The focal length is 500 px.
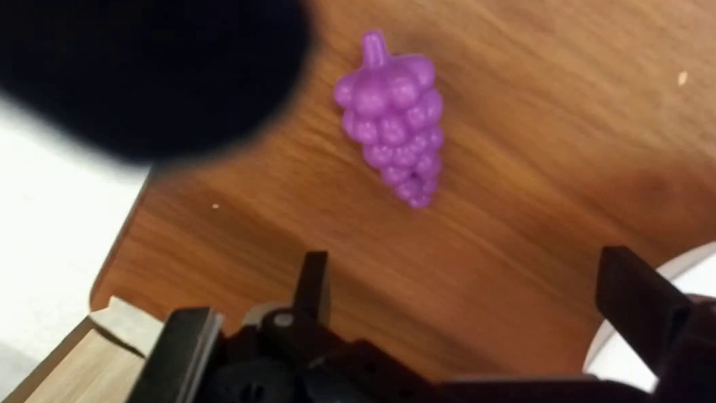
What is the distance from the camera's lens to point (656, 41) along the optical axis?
0.704 ft

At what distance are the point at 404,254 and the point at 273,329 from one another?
149 mm

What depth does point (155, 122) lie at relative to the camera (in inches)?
9.68

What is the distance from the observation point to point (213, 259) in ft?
0.864

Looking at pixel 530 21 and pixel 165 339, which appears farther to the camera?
pixel 530 21

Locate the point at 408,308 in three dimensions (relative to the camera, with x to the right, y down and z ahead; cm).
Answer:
(2.7, 5.7, 26.1)

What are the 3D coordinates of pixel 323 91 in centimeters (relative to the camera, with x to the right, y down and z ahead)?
(-1.6, -5.1, 23.4)

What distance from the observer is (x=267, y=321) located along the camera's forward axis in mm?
113

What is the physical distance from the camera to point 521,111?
22.8cm

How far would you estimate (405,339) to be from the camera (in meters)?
0.266

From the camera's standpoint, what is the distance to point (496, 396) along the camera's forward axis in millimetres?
90

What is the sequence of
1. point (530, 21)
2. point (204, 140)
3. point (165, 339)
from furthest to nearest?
point (204, 140) → point (530, 21) → point (165, 339)

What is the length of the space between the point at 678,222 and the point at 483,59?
12.5 centimetres

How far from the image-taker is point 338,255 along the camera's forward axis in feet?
0.841

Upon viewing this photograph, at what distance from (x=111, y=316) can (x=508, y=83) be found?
240 mm

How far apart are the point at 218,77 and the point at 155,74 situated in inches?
1.19
